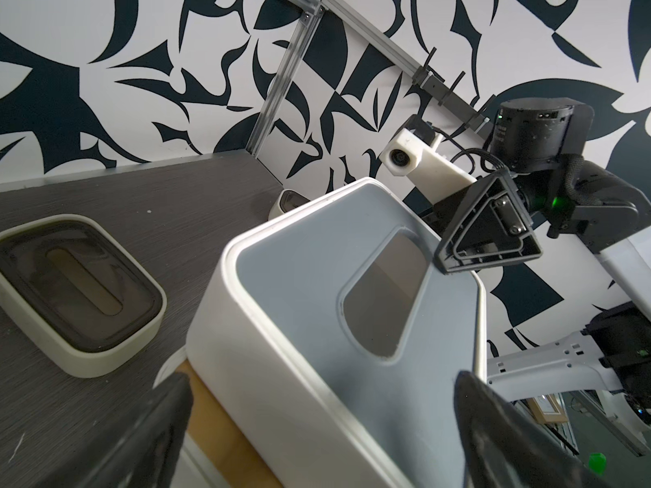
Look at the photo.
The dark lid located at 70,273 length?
Taking its longest dimension, the dark lid located at 70,273 measures about 18.3 cm.
